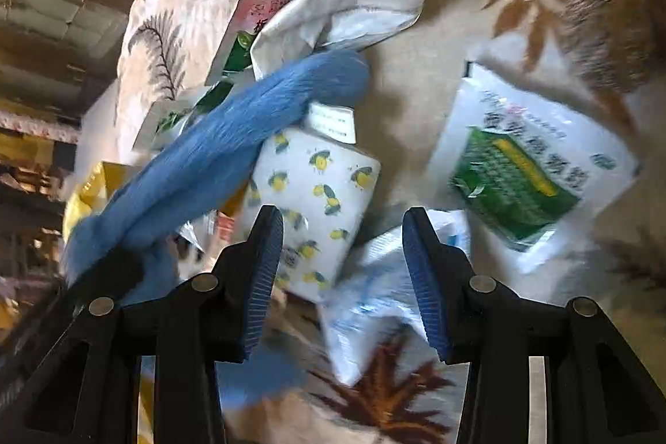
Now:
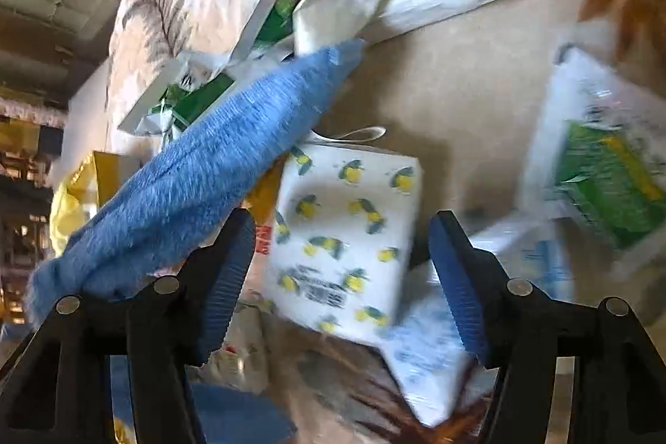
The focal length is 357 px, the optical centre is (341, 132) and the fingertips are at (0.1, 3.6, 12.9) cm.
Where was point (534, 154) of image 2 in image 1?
[439, 156]
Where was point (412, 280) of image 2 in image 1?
[351, 258]
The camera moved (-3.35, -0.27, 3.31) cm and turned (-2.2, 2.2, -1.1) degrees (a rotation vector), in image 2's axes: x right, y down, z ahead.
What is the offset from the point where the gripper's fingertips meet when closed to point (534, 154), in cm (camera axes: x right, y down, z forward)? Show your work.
In image 1: (439, 156)
Lens distortion: too large to triangulate
Estimated depth ≈ 11.6 cm
Right of the camera ≈ 7.0 cm
Down from the camera ≈ 0.8 cm
From the fingertips = (right, down, depth) - fingertips = (7.0, 0.8, 11.6) - (0.1, 3.6, 12.9) = (6.9, -2.8, -1.3) cm
Between the fingers? no
